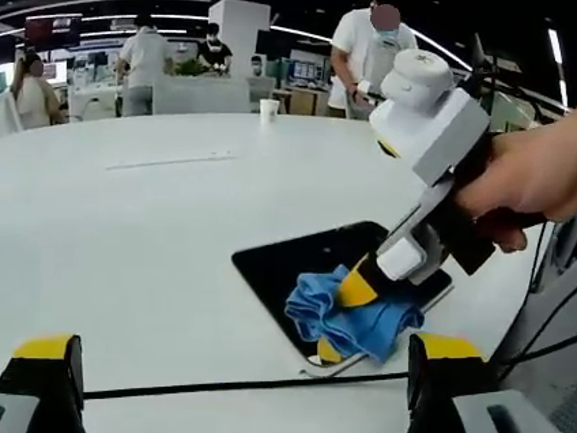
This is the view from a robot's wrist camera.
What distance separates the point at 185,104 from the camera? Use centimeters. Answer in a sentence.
From the lens, the point at 185,104 is about 108.9 centimeters away.
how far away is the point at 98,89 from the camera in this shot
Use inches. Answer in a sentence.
Along the camera's viewing axis, the point at 98,89 is 90.6 inches out.
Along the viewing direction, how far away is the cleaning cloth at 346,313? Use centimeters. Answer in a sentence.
The z-distance from the camera to the cleaning cloth at 346,313 is 22.1 centimeters.
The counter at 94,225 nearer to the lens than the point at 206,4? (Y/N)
Y
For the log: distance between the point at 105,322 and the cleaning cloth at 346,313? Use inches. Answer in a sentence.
Between the point at 105,322 and the cleaning cloth at 346,313, the distance is 7.9 inches.
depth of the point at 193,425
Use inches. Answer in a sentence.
The z-distance from the camera to the point at 193,425 is 5.5 inches.
